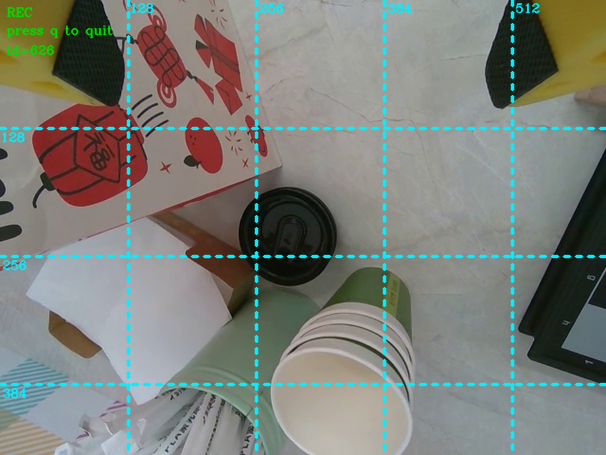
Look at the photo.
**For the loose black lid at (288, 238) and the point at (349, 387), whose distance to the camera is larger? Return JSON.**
{"answer": "loose black lid at (288, 238)"}

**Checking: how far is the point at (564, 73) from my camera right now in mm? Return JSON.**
{"answer_mm": 72}

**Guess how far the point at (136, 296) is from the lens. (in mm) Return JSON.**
{"answer_mm": 411}

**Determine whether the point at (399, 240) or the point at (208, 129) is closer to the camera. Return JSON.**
{"answer": "point at (208, 129)"}

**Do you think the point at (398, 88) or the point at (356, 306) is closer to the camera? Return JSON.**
{"answer": "point at (356, 306)"}

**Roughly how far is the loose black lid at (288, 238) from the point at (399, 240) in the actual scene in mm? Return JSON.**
{"answer_mm": 103}

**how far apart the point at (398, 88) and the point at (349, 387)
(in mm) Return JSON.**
{"answer_mm": 239}

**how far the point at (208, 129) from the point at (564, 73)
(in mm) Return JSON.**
{"answer_mm": 221}

